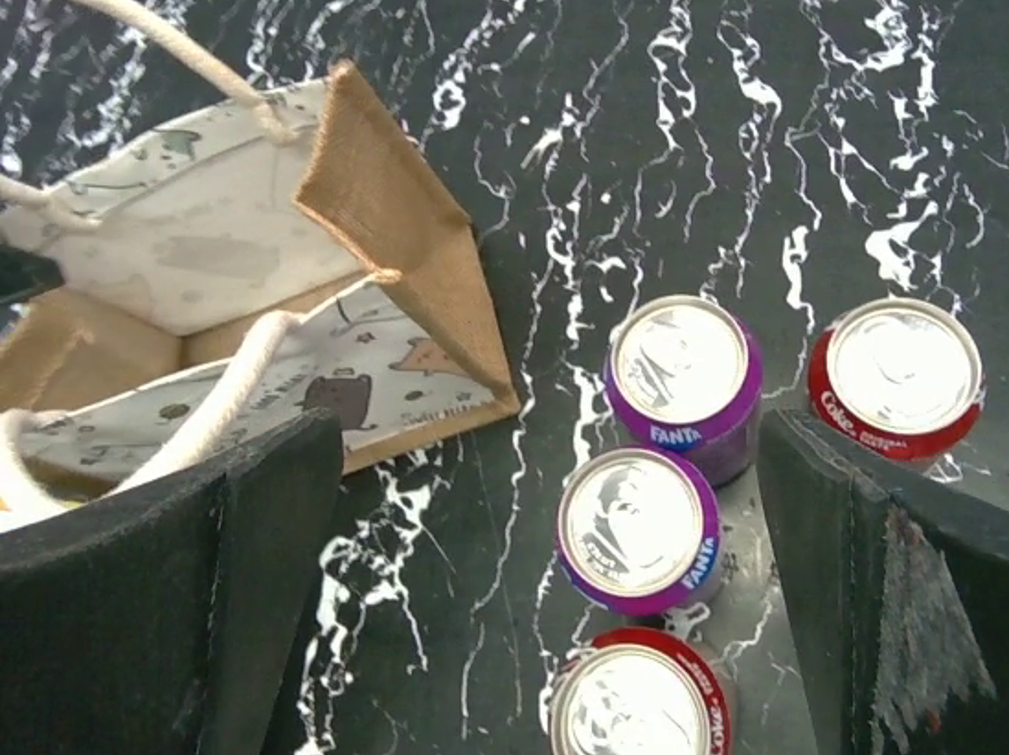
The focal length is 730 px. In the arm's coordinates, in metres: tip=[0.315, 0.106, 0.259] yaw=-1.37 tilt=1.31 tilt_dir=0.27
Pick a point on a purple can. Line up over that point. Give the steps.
Purple can: pixel (684, 370)
Going straight down, the gripper lands at: (645, 527)
Error right in the picture ≈ 0.017 m
Error up in the picture ≈ 0.060 m
Picture right, in the arm's axes = (cos(yaw), sin(yaw)) = (cos(-1.37), sin(-1.37)) = (0.199, -0.980)
Picture up, in the arm's axes = (-sin(yaw), cos(yaw)) = (0.980, 0.199)
Move = error right × picture right + error up × picture up = 0.017 × (0.199, -0.980) + 0.060 × (0.980, 0.199) = (0.062, -0.005) m
Goal = tip + move = (0.315, 0.106) + (0.062, -0.005) = (0.377, 0.101) m
Distance to move = √(0.062² + (-0.005)²) = 0.062 m
Lined up before the move (within 0.02 m)? 0.062 ≥ 0.02, so no
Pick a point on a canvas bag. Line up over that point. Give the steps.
Canvas bag: pixel (276, 232)
Going straight down, the gripper lands at: (645, 527)
Error right in the picture ≈ -0.215 m
Error up in the picture ≈ 0.184 m
Picture right, in the arm's axes = (cos(yaw), sin(yaw)) = (cos(-1.37), sin(-1.37)) = (0.199, -0.980)
Picture up, in the arm's axes = (-sin(yaw), cos(yaw)) = (0.980, 0.199)
Move = error right × picture right + error up × picture up = -0.215 × (0.199, -0.980) + 0.184 × (0.980, 0.199) = (0.138, 0.247) m
Goal = tip + move = (0.315, 0.106) + (0.138, 0.247) = (0.453, 0.353) m
Distance to move = √(0.138² + 0.247²) = 0.283 m
Lined up before the move (within 0.02 m)? 0.283 ≥ 0.02, so no
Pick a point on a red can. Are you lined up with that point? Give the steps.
Red can: pixel (895, 373)
Going straight down, the gripper lands at: (645, 527)
Error right in the picture ≈ 0.095 m
Error up in the picture ≈ 0.051 m
Picture right, in the arm's axes = (cos(yaw), sin(yaw)) = (cos(-1.37), sin(-1.37)) = (0.199, -0.980)
Picture up, in the arm's axes = (-sin(yaw), cos(yaw)) = (0.980, 0.199)
Move = error right × picture right + error up × picture up = 0.095 × (0.199, -0.980) + 0.051 × (0.980, 0.199) = (0.069, -0.083) m
Goal = tip + move = (0.315, 0.106) + (0.069, -0.083) = (0.384, 0.023) m
Distance to move = √(0.069² + (-0.083)²) = 0.108 m
Lined up (within 0.02 m)? 0.108 ≥ 0.02, so no
